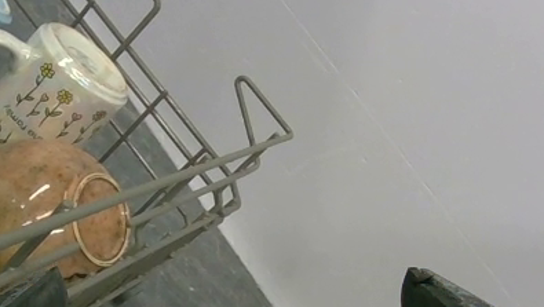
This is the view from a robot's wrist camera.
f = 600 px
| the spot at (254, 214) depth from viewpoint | 77.5 cm |
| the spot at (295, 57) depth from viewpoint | 74.9 cm |
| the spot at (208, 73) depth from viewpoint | 79.3 cm |
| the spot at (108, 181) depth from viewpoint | 41.6 cm |
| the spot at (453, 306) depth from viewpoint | 11.6 cm |
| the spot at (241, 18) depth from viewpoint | 77.4 cm |
